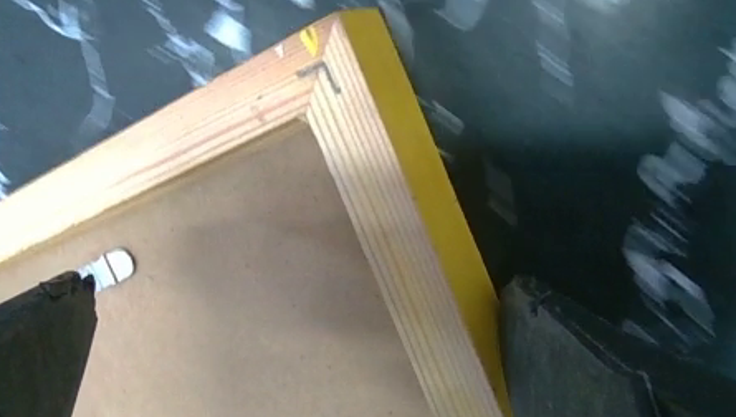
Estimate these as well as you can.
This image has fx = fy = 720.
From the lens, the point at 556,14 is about 0.14 m away.
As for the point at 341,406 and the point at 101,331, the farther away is the point at 101,331.
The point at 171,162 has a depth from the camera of 0.17 m.
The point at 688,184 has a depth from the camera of 0.13 m.
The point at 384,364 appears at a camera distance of 0.16 m.
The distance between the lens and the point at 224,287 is 0.18 m.
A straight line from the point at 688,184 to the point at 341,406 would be 0.09 m long.
